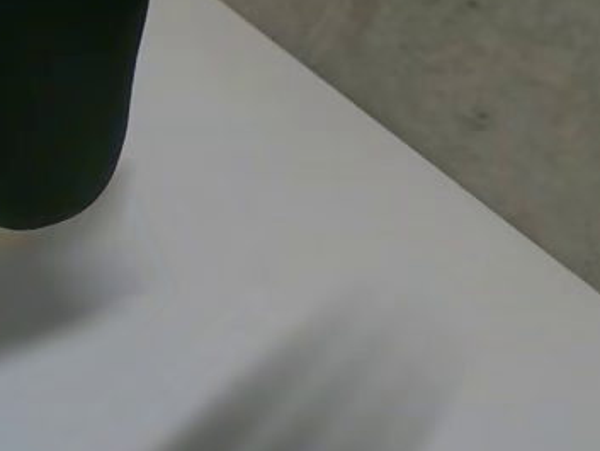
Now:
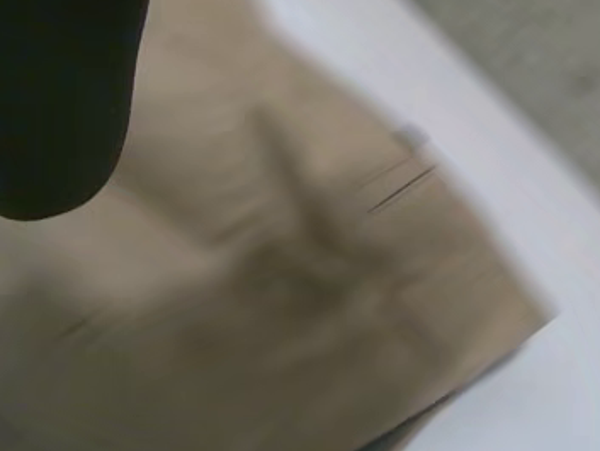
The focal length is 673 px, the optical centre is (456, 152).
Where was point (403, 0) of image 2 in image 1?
[305, 67]
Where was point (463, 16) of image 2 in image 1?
[361, 75]
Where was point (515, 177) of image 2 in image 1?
[428, 216]
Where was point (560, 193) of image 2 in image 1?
[469, 223]
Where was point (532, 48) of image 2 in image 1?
[428, 97]
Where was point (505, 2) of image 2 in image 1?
[398, 59]
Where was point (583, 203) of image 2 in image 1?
[491, 228]
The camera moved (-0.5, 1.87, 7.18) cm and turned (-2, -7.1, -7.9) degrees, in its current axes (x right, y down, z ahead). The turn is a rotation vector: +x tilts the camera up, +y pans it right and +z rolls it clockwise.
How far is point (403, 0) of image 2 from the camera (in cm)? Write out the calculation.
In image 1: (305, 67)
Lens distortion: small
Corrected for the turn = (305, 67) rotated by (2, 7.1, 7.9) degrees = (404, 31)
Disparity in y = 31 - 0 = 31 px
Pixels from centre = 31 - 152 = -121 px
Depth = (focal length * move down - pixels from centre * move ahead) / disparity = (673 * 1.87 - (-121) * 7.18) / 31 = (1258.51 - (-868.78)) / 31 = 2127.29 / 31 = 68.6 cm
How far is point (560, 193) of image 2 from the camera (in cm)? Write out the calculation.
In image 1: (469, 223)
Lens distortion: small
Corrected for the turn = (469, 223) rotated by (2, 7.1, 7.9) degrees = (544, 207)
Disparity in x = 544 - 560 = -16 px
Pixels from centre = 544 - 456 = 88 px
Depth = (focal length * move right - pixels from centre * move ahead) / disparity = (673 * (-0.5) - 88 * 7.18) / (-16) = (-336.5 - 631.84) / (-16) = -968.34 / (-16) = 60.5 cm
